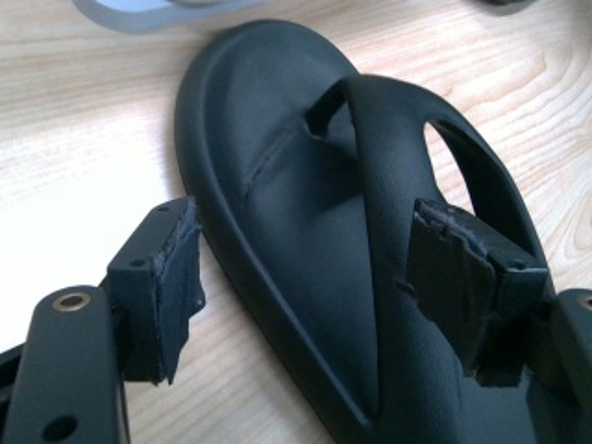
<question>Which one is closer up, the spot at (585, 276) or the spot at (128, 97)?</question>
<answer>the spot at (128, 97)</answer>
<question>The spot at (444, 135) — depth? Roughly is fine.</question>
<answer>17 centimeters</answer>
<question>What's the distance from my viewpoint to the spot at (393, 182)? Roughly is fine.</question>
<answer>14 centimeters</answer>
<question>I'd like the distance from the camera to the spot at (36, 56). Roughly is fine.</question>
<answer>15 centimeters</answer>
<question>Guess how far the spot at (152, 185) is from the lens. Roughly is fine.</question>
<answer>16 centimeters</answer>
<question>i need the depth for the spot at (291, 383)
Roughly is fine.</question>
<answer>16 centimeters</answer>
